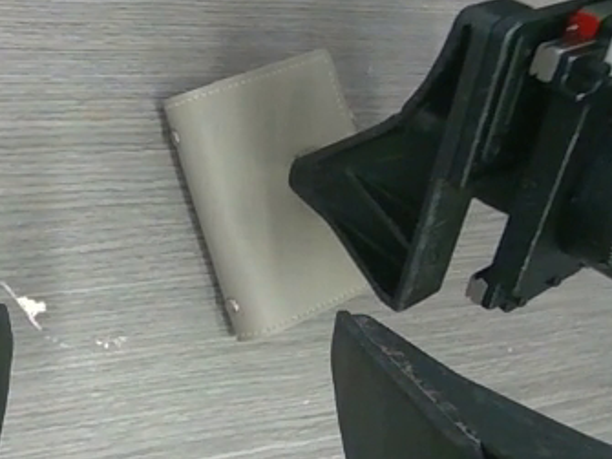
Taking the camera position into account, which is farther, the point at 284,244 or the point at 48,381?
the point at 284,244

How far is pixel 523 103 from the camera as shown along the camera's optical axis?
231 mm

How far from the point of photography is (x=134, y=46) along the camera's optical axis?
0.315 meters

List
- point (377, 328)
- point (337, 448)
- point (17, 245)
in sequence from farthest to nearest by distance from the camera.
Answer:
point (337, 448) → point (17, 245) → point (377, 328)

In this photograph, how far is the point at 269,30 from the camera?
1.133ft

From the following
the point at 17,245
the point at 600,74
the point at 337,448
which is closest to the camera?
the point at 600,74

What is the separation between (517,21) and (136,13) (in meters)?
0.164

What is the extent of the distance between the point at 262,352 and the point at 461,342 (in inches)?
4.20

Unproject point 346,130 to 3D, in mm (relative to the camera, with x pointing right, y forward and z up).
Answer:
(16, 346, 42)

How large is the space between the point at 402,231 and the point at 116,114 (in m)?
0.124

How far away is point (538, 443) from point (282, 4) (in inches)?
11.42

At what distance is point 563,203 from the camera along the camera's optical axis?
240 mm

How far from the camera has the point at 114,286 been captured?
0.311m

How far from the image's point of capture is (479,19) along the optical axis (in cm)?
21.6

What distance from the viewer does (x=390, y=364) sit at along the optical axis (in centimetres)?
11.4

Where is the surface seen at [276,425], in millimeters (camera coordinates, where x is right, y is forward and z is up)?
(-14, 347, -85)

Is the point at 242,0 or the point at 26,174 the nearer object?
the point at 26,174

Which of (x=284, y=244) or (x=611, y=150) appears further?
(x=284, y=244)

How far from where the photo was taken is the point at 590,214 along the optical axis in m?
0.237

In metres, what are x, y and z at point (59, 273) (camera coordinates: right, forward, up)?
(-0.097, 0.300, -0.017)

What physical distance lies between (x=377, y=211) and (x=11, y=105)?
14.3cm

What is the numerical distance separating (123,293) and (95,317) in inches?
0.58

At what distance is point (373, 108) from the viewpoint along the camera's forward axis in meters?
0.371
